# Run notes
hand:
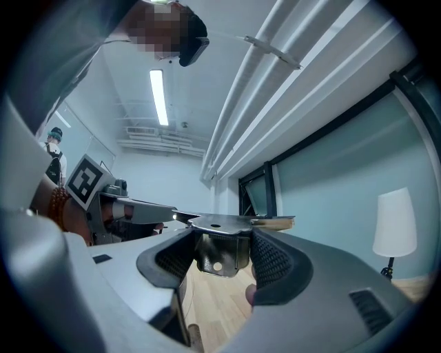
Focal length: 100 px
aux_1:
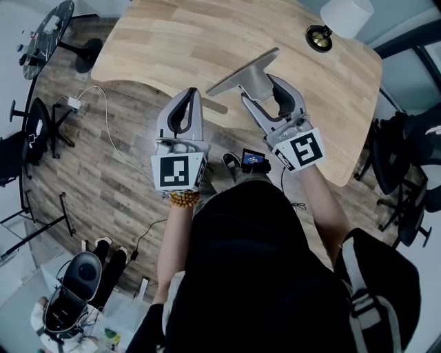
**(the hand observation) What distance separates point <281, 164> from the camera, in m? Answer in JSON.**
{"answer_m": 1.29}

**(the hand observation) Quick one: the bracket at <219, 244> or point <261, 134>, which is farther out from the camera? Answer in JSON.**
{"answer": "point <261, 134>"}

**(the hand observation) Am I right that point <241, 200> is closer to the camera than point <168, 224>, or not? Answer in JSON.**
{"answer": true}

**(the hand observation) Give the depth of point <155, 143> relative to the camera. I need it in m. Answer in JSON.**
{"answer_m": 2.61}

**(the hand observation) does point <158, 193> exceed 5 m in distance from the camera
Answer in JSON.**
{"answer": false}

